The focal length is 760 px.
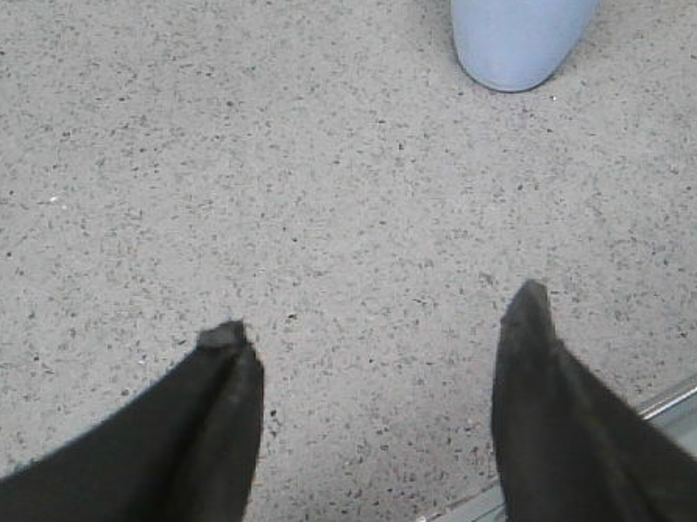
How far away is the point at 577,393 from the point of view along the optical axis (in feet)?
0.309

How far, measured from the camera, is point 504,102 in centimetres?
38.9

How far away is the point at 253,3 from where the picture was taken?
0.420 metres

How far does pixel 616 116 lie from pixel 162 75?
0.236 meters

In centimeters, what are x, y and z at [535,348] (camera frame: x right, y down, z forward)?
(2.7, 1.3, 11.0)

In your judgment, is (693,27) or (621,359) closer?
(621,359)

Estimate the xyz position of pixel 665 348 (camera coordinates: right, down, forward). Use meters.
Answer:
(0.137, 0.038, 0.329)

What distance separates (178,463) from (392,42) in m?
0.355

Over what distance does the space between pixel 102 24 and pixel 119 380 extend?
0.201 metres

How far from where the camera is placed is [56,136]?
38.0 centimetres

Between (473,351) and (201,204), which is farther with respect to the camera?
(201,204)

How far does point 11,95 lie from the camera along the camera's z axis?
15.42 inches

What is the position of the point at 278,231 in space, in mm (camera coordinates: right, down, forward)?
(-32, -14, 356)

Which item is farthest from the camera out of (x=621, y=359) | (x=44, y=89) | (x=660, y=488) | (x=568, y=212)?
(x=44, y=89)

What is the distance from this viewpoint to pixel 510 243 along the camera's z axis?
0.352 meters

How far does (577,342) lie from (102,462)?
280mm

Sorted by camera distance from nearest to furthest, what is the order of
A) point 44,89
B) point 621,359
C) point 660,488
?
point 660,488 → point 621,359 → point 44,89

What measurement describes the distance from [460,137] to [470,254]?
0.066m

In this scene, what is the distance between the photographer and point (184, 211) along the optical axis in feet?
1.184

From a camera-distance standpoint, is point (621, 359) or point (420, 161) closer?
point (621, 359)

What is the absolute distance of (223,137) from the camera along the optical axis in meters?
0.380

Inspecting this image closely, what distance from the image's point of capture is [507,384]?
0.122m

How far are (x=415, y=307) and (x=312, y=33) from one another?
16.9 cm
